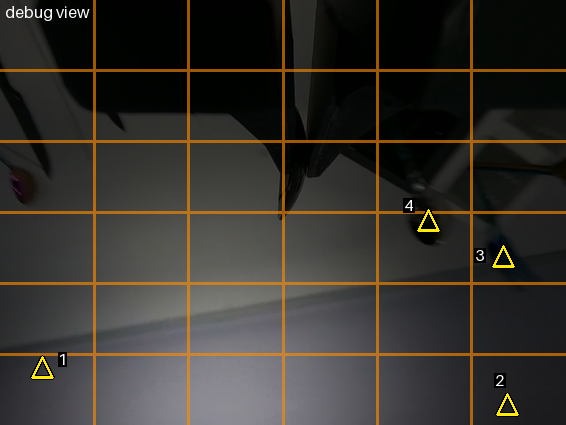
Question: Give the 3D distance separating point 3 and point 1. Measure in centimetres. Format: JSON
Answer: {"result_cm": 76.1}

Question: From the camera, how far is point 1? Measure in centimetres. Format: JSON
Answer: {"result_cm": 62.2}

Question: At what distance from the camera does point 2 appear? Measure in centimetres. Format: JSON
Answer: {"result_cm": 39.5}

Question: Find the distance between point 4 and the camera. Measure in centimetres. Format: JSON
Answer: {"result_cm": 31.4}

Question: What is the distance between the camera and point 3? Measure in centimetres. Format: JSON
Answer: {"result_cm": 35.0}

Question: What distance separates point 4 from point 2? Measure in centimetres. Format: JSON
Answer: {"result_cm": 26.2}

